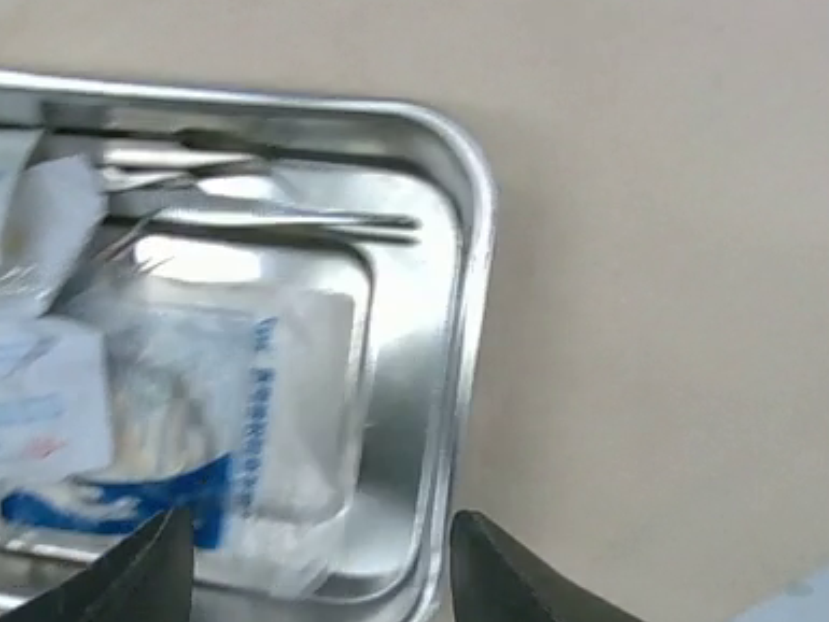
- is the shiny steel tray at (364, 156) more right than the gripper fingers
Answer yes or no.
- Yes
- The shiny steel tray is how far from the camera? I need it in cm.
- Roughly 26.9 cm
